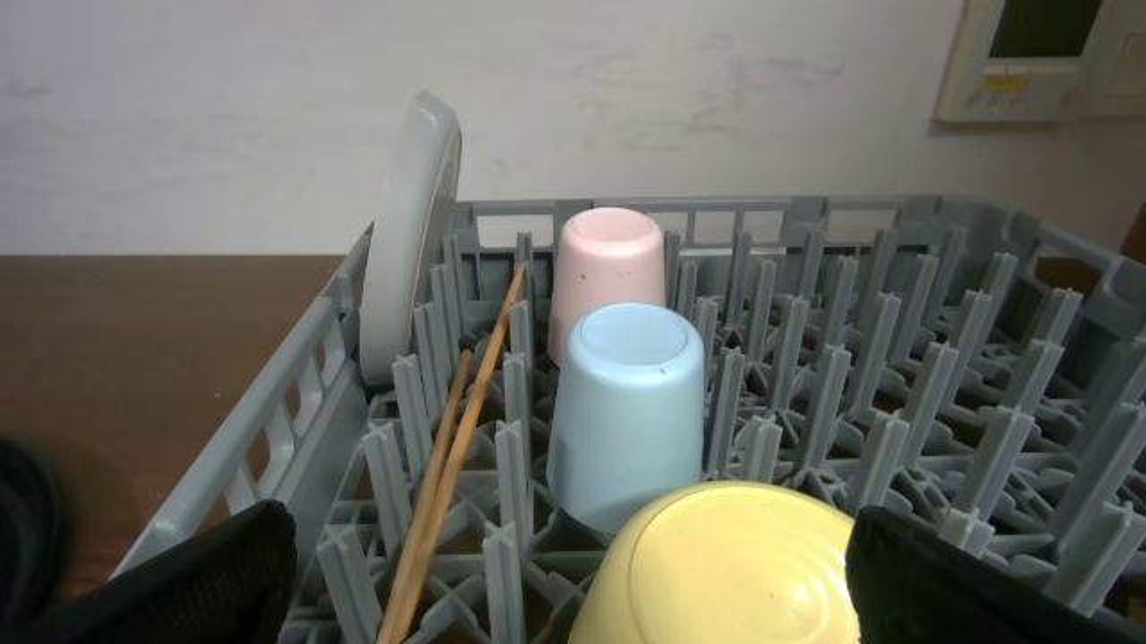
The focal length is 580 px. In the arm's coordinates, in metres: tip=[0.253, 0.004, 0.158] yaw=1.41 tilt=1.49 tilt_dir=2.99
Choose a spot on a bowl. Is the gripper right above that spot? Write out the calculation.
Bowl: at (752, 573)
Going straight down, the gripper lands: below the image
Gap right in the image ≈ 0.053 m
Gap up in the image ≈ 0.047 m
Image right, in the arm's axes = (cos(yaw), sin(yaw)) = (cos(1.41), sin(1.41)) = (0.160, 0.987)
Image up, in the arm's axes = (-sin(yaw), cos(yaw)) = (-0.987, 0.160)
Move = gap right × image right + gap up × image up = 0.053 × (0.160, 0.987) + 0.047 × (-0.987, 0.160) = (-0.038, 0.060) m
Target = tip + move = (0.253, 0.004) + (-0.038, 0.060) = (0.215, 0.064) m
Length of the move = √((-0.038)² + 0.060²) = 0.071 m
Lined up (within 0.02 m)? 0.071 ≥ 0.02, so no
